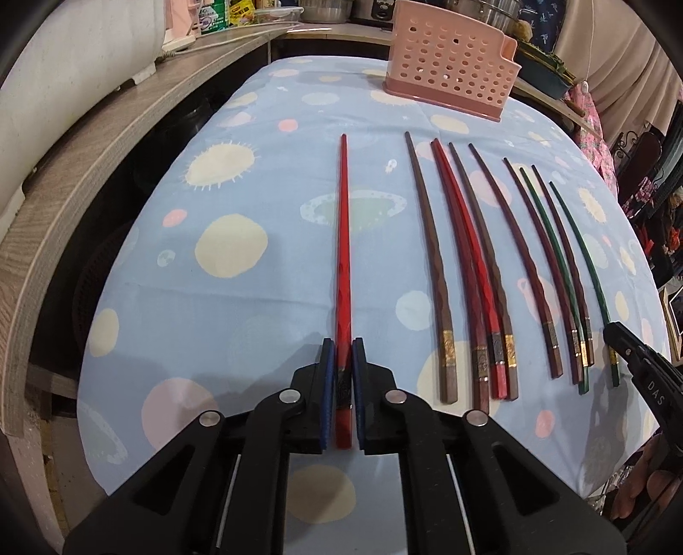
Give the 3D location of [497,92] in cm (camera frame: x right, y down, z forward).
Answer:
(22.2, -26.4, 25.6)

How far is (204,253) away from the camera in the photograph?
5.84 inches

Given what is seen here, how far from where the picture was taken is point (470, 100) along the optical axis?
276 millimetres

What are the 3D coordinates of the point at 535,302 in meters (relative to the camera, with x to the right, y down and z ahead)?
(0.139, 0.018, 0.150)

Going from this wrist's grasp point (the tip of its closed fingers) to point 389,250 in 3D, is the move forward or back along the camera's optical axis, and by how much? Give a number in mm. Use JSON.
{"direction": "forward", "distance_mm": 29}

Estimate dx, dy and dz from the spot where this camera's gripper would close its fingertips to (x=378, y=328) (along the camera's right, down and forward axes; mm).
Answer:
(19, -8, 5)

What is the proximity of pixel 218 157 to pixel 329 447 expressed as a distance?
231 millimetres

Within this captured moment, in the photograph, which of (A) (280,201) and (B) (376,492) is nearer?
(B) (376,492)

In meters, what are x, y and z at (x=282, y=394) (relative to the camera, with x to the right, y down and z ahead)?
(-0.019, 0.037, 0.075)

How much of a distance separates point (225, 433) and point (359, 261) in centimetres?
11.7

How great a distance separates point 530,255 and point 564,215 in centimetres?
11.5

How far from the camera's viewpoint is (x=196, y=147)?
0.671 ft

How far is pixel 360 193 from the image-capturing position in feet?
0.597

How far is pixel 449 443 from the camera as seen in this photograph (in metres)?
0.061

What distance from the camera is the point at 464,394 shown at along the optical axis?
12.0 centimetres

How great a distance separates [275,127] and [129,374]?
24.1 centimetres

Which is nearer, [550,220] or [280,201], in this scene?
[280,201]

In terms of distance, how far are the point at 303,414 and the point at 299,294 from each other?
0.254ft

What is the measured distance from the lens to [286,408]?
6.9 cm

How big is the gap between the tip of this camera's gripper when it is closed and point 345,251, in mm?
56

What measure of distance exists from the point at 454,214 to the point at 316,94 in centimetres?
23.0

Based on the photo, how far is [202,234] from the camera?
0.155 m

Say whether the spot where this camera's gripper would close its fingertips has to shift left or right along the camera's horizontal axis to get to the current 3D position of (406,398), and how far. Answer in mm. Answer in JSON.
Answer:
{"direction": "right", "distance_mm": 20}

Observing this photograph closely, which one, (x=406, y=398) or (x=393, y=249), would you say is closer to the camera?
(x=406, y=398)

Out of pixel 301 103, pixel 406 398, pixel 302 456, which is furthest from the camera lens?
pixel 301 103

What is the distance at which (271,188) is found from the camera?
179 millimetres

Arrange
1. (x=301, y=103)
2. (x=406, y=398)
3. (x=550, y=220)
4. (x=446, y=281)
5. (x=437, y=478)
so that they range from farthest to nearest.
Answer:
(x=301, y=103) → (x=550, y=220) → (x=446, y=281) → (x=406, y=398) → (x=437, y=478)
